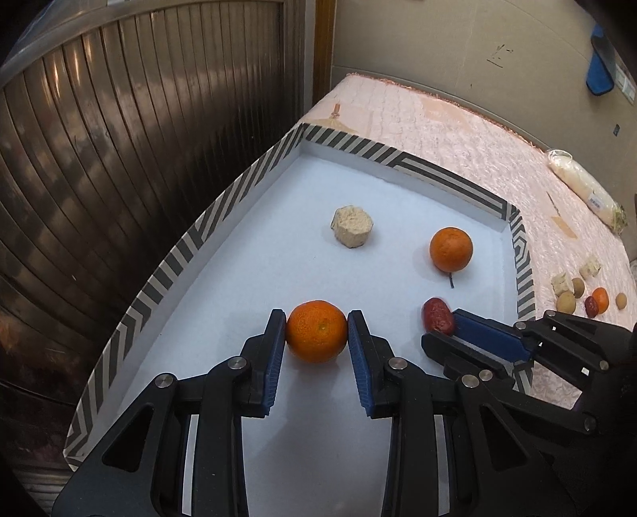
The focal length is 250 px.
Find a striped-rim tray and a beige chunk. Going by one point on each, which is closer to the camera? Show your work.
Striped-rim tray: pixel (191, 243), depth ≈ 13.5 cm
Beige chunk: pixel (352, 233), depth ≈ 16.1 cm
Compare the depths: 13.5 < 16.1
Closer to the camera: striped-rim tray
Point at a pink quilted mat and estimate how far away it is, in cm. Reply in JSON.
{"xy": [438, 131], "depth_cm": 30.7}
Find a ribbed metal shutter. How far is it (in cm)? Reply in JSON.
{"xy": [120, 151], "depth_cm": 18.0}
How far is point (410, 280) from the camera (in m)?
0.160
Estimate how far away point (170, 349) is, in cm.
12.5
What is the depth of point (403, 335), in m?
0.139
